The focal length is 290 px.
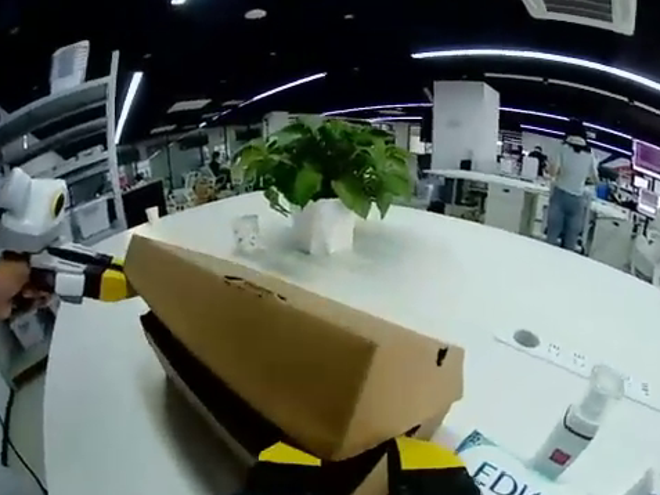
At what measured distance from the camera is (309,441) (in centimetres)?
6.9

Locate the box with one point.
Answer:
[216, 419]

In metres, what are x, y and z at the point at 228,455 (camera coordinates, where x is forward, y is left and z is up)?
(0.200, 0.097, -0.179)

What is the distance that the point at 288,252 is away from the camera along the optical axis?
680 millimetres

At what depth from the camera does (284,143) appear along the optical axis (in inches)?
18.65

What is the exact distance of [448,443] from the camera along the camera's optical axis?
19.9 centimetres

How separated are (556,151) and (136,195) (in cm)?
363.0

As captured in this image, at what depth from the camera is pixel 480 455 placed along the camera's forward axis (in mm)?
131

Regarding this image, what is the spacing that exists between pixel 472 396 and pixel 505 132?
689.3 centimetres

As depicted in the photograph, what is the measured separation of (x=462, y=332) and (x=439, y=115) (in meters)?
5.573

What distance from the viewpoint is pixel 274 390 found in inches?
3.13

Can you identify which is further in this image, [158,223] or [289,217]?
[158,223]

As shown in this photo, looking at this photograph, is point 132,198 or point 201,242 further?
point 132,198

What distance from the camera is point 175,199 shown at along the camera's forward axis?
500.7 centimetres

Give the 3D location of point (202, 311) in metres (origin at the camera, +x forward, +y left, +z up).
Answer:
(0.114, 0.055, -0.025)

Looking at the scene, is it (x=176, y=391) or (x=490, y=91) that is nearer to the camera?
(x=176, y=391)

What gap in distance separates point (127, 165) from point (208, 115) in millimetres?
2174

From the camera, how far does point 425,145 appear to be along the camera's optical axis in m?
5.660

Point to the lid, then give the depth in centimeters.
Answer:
(292, 344), 8.2 centimeters
